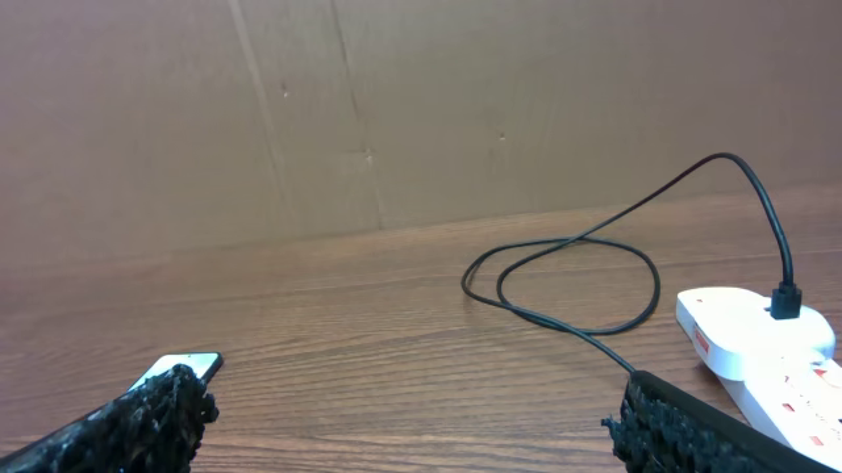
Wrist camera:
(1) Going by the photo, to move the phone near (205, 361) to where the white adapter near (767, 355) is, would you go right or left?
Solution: right
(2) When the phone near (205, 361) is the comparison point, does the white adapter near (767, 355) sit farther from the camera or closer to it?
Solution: closer
